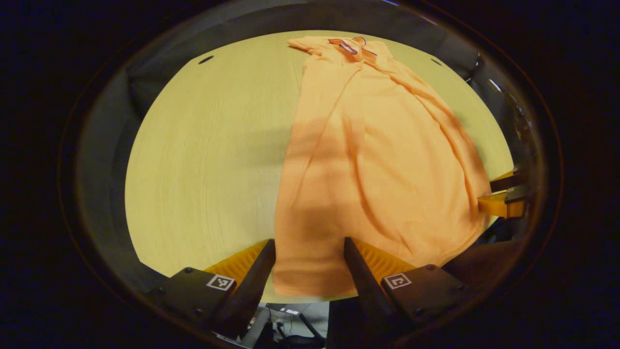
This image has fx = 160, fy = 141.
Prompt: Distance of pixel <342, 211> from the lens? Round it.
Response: It's roughly 0.14 meters from the lens.

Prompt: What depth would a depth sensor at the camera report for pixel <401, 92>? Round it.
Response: Roughly 0.18 meters from the viewpoint.

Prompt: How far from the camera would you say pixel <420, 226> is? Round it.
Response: Looks like 0.13 meters.

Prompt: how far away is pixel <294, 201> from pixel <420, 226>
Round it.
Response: Roughly 0.14 meters.

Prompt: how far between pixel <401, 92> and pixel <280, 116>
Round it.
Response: Roughly 0.20 meters in a straight line.

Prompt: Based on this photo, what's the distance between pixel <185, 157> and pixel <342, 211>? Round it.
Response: 0.22 meters or so.

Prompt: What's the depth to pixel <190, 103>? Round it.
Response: I'd estimate 0.20 meters.

